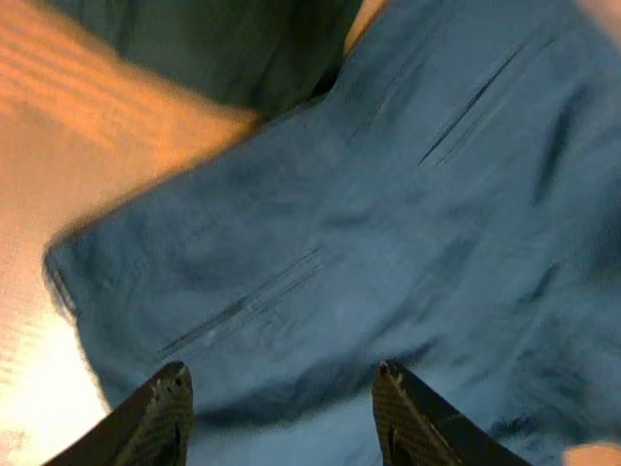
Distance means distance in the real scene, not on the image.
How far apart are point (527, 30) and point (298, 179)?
0.233 meters

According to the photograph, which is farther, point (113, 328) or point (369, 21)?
point (369, 21)

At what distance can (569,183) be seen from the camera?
382 millimetres

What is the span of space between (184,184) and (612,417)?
1.416ft

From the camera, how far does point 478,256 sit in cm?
35.8

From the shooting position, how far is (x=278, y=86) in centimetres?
27.1

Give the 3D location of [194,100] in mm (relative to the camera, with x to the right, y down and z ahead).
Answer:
(-81, -92, 288)

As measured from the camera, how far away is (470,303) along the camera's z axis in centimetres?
36.0

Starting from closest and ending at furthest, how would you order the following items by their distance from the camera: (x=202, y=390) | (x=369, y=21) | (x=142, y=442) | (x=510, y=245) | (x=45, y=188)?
(x=142, y=442)
(x=45, y=188)
(x=202, y=390)
(x=369, y=21)
(x=510, y=245)

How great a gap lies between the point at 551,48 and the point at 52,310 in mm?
440

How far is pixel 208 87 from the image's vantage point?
26.1 centimetres

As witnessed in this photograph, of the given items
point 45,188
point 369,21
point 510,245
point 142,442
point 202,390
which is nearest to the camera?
point 142,442

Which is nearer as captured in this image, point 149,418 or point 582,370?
point 149,418

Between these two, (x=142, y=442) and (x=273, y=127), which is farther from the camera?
(x=273, y=127)

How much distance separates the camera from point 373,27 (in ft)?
1.054

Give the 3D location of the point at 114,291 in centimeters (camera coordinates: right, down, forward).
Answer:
(-13.3, 4.0, 27.7)

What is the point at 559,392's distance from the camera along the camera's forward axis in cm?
39.0

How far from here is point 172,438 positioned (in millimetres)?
82

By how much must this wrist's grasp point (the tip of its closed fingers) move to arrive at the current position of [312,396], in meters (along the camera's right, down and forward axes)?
(0.008, 0.090, 0.223)

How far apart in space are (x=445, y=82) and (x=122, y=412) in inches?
13.27

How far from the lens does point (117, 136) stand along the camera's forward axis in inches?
10.79

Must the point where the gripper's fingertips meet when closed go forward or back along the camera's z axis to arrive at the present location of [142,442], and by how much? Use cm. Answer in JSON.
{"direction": "back", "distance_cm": 3.0}

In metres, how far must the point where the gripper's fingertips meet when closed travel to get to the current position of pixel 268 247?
0.216

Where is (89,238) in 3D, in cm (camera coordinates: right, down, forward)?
(-14.8, 0.4, 27.1)

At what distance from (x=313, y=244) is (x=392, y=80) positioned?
139 millimetres

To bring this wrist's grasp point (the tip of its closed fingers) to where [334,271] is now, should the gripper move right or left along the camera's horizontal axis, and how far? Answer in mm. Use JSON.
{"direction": "right", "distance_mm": 24}

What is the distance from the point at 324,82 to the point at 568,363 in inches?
12.97
